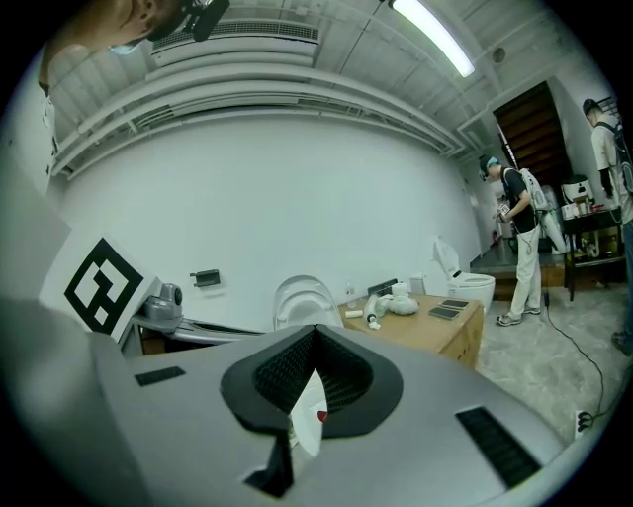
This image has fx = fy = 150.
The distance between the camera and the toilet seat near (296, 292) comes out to 792 mm.
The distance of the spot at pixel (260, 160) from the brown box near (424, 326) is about 1515 mm.
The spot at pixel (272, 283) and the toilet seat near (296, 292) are 285 mm apart.
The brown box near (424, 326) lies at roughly 546 mm from the camera.
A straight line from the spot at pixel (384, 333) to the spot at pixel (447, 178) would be 3086 mm long.
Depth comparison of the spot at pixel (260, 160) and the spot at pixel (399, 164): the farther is the spot at pixel (399, 164).
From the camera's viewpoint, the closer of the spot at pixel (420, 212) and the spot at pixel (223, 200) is the spot at pixel (223, 200).
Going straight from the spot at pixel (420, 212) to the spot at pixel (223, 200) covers 2068 mm.
